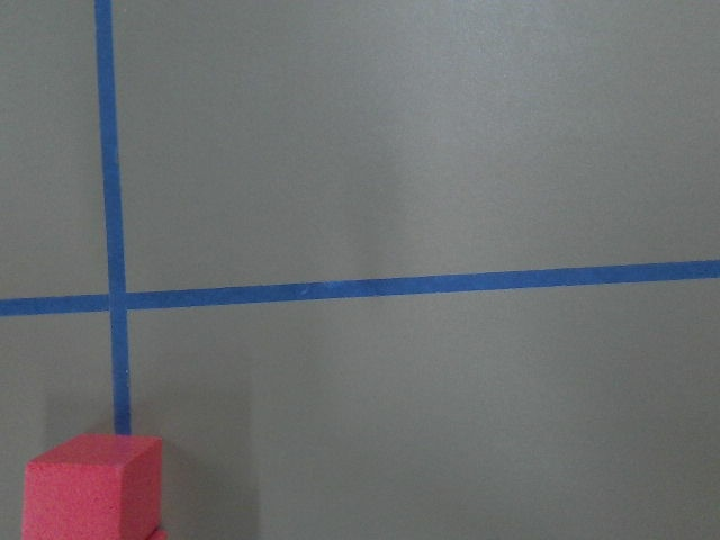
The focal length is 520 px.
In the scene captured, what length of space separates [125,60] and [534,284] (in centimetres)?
27.2

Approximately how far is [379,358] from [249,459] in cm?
9.5

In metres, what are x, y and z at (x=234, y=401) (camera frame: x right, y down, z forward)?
(-0.072, 0.077, 0.298)

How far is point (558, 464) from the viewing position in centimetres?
29.2

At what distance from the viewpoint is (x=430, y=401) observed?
0.29 m

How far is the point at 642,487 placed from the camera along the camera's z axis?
0.29 meters

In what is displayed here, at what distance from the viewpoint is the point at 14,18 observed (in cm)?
30.9

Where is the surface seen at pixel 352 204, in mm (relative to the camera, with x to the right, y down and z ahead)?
(-4, -37, 299)

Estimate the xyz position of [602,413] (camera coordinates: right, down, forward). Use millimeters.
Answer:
(136, 82, 291)

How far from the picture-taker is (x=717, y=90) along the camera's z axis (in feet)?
0.96

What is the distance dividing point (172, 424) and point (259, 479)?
0.194 feet

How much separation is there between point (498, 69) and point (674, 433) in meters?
0.23

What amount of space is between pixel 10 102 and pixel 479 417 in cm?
33.1

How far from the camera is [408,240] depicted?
297 millimetres

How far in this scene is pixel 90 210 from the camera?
30.4 centimetres

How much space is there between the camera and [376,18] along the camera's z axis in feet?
0.99

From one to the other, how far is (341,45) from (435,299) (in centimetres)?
15.7

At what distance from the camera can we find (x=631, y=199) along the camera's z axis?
293 millimetres
